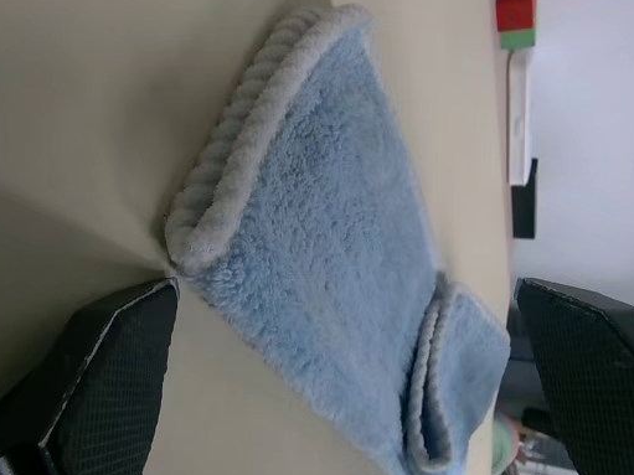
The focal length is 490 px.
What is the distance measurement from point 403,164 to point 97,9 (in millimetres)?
131

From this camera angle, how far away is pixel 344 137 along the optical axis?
132 millimetres

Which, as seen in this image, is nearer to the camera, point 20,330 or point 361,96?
point 20,330

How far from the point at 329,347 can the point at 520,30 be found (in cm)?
53.7

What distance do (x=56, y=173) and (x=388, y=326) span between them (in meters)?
0.148

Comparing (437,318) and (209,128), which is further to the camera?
(437,318)

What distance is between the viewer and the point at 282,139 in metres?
0.105

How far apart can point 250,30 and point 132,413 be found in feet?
0.268

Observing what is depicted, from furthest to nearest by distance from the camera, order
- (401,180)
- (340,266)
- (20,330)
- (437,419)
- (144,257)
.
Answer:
(437,419) > (401,180) > (340,266) > (144,257) > (20,330)

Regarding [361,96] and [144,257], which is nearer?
[144,257]

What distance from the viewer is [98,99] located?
7.8 cm

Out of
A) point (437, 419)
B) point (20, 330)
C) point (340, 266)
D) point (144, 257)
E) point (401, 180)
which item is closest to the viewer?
point (20, 330)

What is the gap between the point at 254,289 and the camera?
0.105 meters

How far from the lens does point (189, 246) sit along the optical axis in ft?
0.299

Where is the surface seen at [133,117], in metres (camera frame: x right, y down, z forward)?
(-0.032, -0.021, 0.085)

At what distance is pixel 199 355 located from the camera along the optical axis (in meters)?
0.099

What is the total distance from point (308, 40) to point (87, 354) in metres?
0.082

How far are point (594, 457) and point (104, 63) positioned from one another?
0.098m

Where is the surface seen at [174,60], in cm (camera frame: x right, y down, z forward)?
(-2.6, -3.3, 9.0)

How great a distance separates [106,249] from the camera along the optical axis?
0.273ft

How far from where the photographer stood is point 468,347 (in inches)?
11.52

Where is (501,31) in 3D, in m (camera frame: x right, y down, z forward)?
(0.206, -0.230, 0.554)

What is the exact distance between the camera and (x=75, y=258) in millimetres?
78
